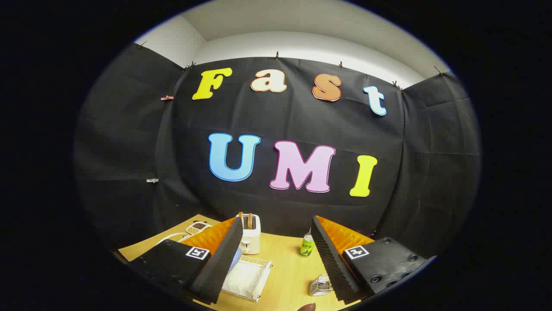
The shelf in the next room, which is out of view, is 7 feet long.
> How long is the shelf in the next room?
7 feet
> How far back from the lens is the spot at pixel x=250, y=77? Round it. Don't use digits.
seventy-five centimetres
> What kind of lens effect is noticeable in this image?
Round fisheye view with black edges
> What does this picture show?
It shows a gripper's two jaws over a wooden table with a few objects on it, in front of a black cloth backdrop decorated with colourful letters.
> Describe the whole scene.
A fisheye view shows a gripper with two jaws reaching over a light wooden table that holds several small items. Behind the table, black fabric is hung up as a backdrop with large colourful letters on it. A pale wall and ceiling can be seen above the fabric.
